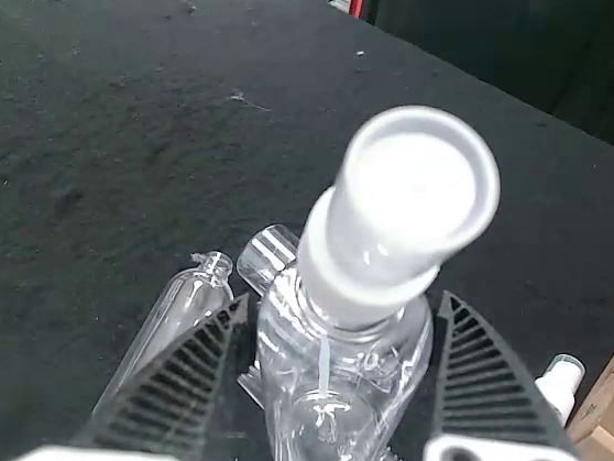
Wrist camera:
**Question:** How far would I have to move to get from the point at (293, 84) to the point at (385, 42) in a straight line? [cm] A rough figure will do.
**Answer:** 11 cm

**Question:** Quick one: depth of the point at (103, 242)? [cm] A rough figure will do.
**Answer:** 33 cm

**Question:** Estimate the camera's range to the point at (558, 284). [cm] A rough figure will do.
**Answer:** 32 cm

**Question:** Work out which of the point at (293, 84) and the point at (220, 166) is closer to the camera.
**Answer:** the point at (220, 166)

